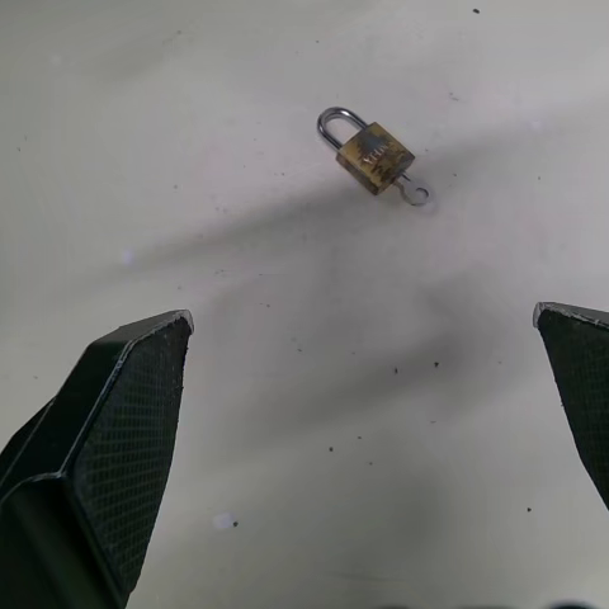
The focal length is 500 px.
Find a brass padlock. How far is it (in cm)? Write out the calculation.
Pixel: (377, 159)
Edges: (324, 111), (424, 203)
Apparent size = sqrt((424 - 324)^2 + (203 - 111)^2) = 136 px
Actual size: about 5.8 cm
Depth = focal length * actual size / apparent size = 500 * 5.8 / 136 = 21.3 cm
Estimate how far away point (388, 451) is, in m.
0.159
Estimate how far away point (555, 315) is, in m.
0.096
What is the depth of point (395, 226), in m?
0.196
